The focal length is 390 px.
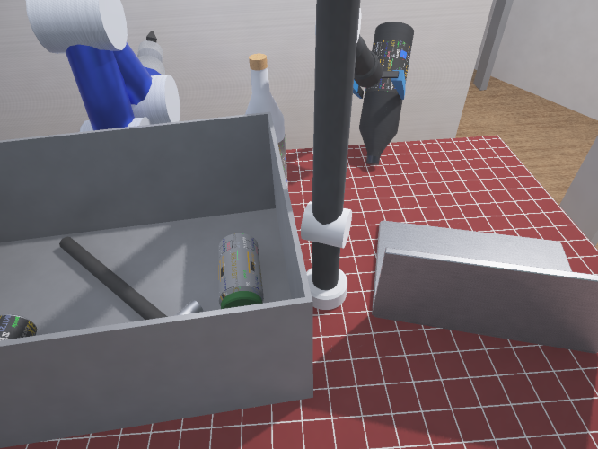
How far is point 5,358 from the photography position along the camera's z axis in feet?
1.237

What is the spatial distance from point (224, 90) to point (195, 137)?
19.09 inches

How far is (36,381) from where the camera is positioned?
41.2 centimetres

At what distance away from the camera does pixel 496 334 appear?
59.3 cm

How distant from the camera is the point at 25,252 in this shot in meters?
0.748

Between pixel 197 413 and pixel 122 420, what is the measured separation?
0.094 m

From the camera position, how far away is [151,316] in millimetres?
610

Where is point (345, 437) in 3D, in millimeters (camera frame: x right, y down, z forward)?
(58, 268, 507)

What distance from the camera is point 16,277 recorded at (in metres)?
0.705

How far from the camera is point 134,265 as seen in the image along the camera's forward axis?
2.356 ft

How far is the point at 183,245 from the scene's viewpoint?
0.751m

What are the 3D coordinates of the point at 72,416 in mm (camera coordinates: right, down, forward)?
(-274, 231, 476)

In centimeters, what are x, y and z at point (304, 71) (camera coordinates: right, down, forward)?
(1.6, -42.8, 108.8)

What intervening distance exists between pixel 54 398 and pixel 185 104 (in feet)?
2.878

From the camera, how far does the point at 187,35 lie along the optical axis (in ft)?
3.273

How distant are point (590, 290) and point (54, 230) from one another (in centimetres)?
87.1

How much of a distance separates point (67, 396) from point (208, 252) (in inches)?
13.31
